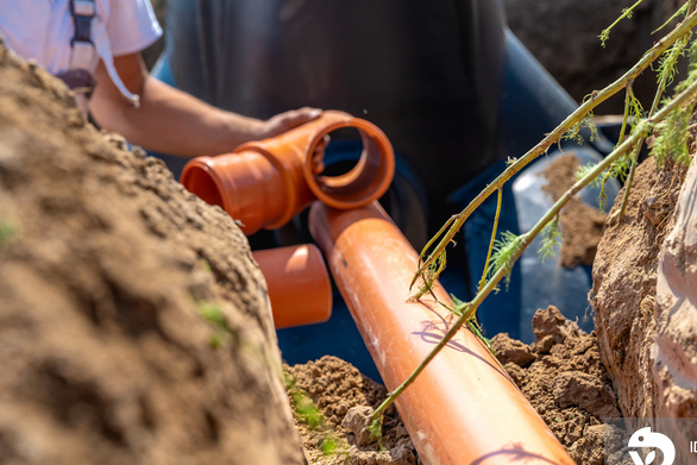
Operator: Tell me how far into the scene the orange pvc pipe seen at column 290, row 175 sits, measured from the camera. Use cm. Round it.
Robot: 121
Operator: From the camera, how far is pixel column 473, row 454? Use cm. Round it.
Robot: 86
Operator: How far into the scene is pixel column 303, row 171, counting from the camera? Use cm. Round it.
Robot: 122
